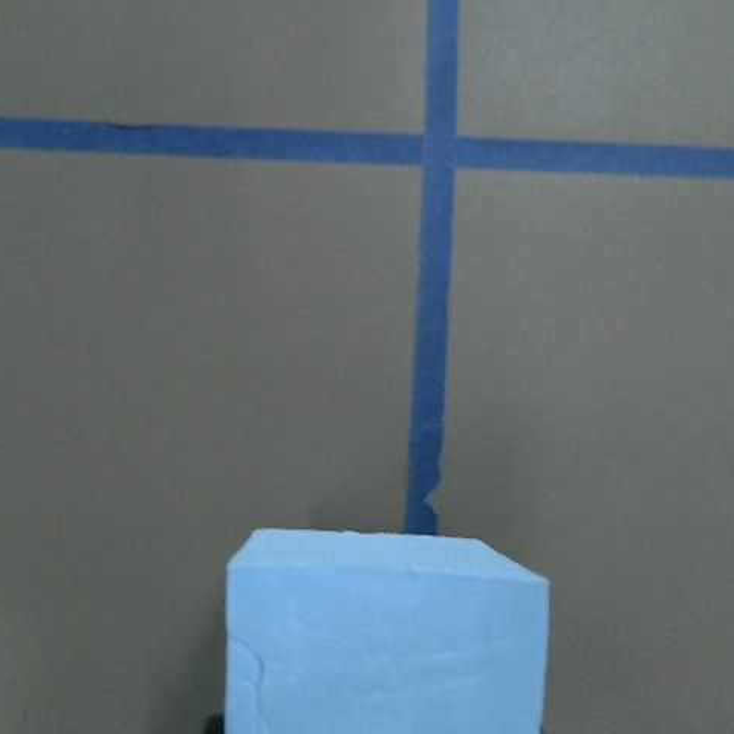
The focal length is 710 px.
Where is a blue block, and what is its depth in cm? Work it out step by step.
Position in the image: (363, 633)
Endpoints: (228, 631), (546, 631)
Size in the image = 546 − 228 = 318 px
Real size ≈ 6.0 cm
Distance from the camera = focal length × real size / size in the image = 710 × 6.0 / 318 = 13.4 cm
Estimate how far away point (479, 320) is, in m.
0.21
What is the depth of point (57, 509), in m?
0.21
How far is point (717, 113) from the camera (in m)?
0.22
